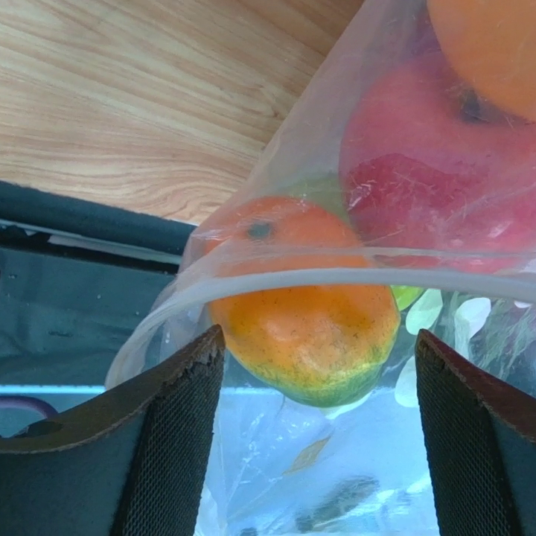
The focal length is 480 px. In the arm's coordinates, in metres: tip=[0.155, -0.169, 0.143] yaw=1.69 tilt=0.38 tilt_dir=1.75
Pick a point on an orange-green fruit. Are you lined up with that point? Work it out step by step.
Orange-green fruit: at (310, 333)
Where the gripper would land: (314, 323)
Offset right in the picture ~ -0.002 m
Offset up in the picture ~ -0.003 m
Picture right, in the arm's axes = (cos(yaw), sin(yaw)) = (cos(1.69), sin(1.69)) = (-0.119, 0.993)
Picture up, in the arm's axes = (-sin(yaw), cos(yaw)) = (-0.993, -0.119)
Move = offset right * picture right + offset up * picture up = -0.002 * (-0.119, 0.993) + (-0.003) * (-0.993, -0.119) = (0.003, -0.002) m
Goal = tip + move = (0.155, -0.169) + (0.003, -0.002) = (0.158, -0.171) m
Length of the move = sqrt(0.003**2 + (-0.002)**2) = 0.004 m
Lined up (within 0.02 m)? 0.004 < 0.02, so yes
